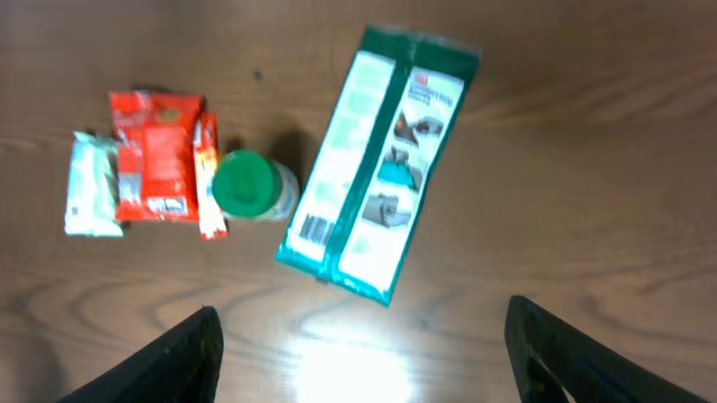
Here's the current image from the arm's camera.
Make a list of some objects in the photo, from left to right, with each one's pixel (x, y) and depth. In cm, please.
- green and white packet: [92, 186]; 44.9 cm
- red snack packet: [154, 131]; 43.0 cm
- red snack packet: [212, 224]; 43.3 cm
- bottle with green lid: [245, 184]; 35.0 cm
- green and white packet: [352, 226]; 39.9 cm

